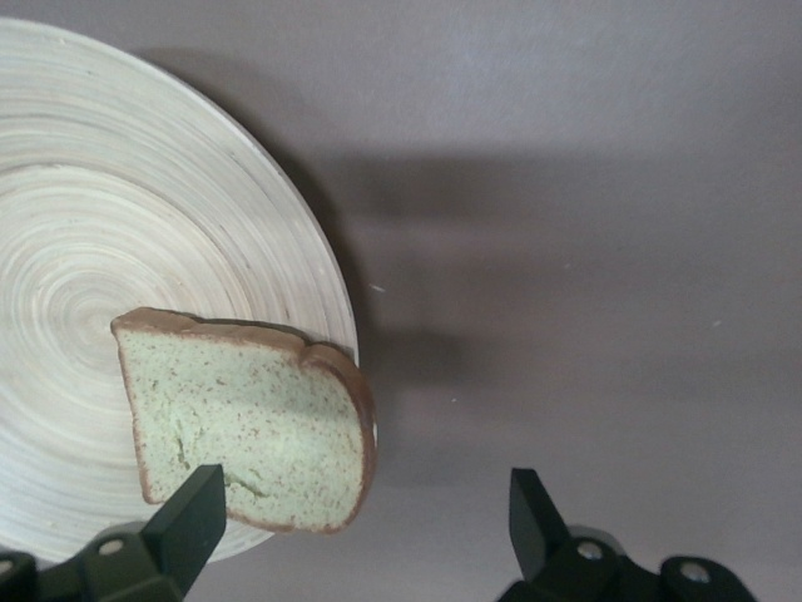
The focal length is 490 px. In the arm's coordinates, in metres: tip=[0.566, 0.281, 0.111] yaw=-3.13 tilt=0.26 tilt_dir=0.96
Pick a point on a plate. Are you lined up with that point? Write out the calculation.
Plate: pixel (140, 200)
Where the gripper would land: (413, 345)
Error right in the image ~ -0.139 m
Error up in the image ~ 0.082 m
Image right, in the arm's axes = (cos(yaw), sin(yaw)) = (cos(-3.13), sin(-3.13)) = (-1.000, -0.012)
Image up, in the arm's axes = (-sin(yaw), cos(yaw)) = (0.012, -1.000)
Move = error right * image right + error up * image up = -0.139 * (-1.000, -0.012) + 0.082 * (0.012, -1.000) = (0.140, -0.080) m
Target = tip + move = (0.566, 0.281) + (0.140, -0.080) = (0.706, 0.201) m
Distance to move = sqrt(0.140**2 + (-0.080)**2) = 0.161 m
Lined up (within 0.02 m)? 0.161 >= 0.02, so no
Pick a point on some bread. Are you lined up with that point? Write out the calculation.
Bread: pixel (260, 401)
Where the gripper would land: (413, 345)
Error right in the image ~ -0.066 m
Error up in the image ~ -0.008 m
Image right, in the arm's axes = (cos(yaw), sin(yaw)) = (cos(-3.13), sin(-3.13)) = (-1.000, -0.012)
Image up, in the arm's axes = (-sin(yaw), cos(yaw)) = (0.012, -1.000)
Move = error right * image right + error up * image up = -0.066 * (-1.000, -0.012) + (-0.008) * (0.012, -1.000) = (0.066, 0.009) m
Target = tip + move = (0.566, 0.281) + (0.066, 0.009) = (0.632, 0.290) m
Distance to move = sqrt(0.066**2 + 0.009**2) = 0.067 m
Lined up (within 0.02 m)? 0.067 >= 0.02, so no
